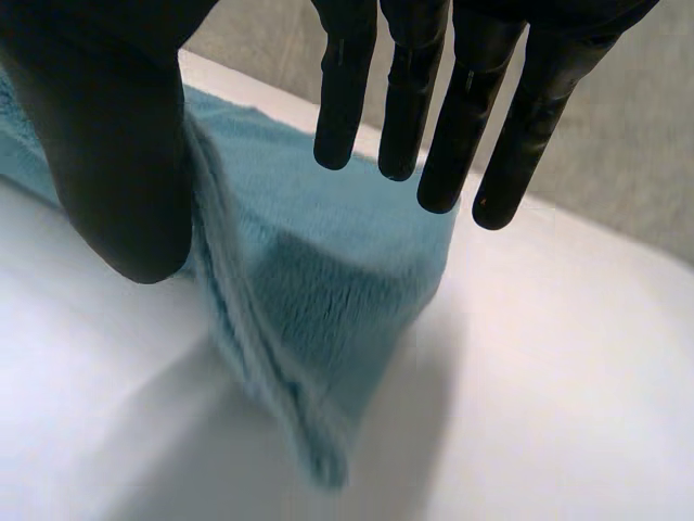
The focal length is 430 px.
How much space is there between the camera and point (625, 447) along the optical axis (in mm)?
203

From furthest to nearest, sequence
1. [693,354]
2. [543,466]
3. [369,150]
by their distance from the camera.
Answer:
[369,150], [693,354], [543,466]

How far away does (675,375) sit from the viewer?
0.912 ft

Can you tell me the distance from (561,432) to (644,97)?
503 mm

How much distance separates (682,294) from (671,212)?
7.06 inches

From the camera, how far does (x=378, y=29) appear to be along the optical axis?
1.935ft

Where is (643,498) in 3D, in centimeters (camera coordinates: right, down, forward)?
(12.8, 10.3, 18.1)

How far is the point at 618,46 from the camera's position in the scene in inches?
20.07

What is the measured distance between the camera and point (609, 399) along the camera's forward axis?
232 mm

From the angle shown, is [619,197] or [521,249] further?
[619,197]

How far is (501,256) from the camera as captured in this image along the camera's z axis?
40.0 cm

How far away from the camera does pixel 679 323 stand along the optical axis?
13.93 inches

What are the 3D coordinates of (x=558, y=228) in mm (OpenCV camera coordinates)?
(269, -36, 530)

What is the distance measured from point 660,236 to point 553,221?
0.16 meters

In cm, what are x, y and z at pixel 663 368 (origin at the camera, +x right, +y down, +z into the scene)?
(21.2, 7.4, 28.0)

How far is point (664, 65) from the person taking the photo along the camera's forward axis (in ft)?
1.65

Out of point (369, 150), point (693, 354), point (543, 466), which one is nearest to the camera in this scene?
point (543, 466)

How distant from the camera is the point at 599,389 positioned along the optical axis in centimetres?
23.8

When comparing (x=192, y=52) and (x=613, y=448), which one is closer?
(x=613, y=448)

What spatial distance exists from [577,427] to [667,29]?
51.7 centimetres

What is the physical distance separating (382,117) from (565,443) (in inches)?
20.87

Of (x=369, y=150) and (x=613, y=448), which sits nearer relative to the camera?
(x=613, y=448)

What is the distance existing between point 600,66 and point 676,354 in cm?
38.4
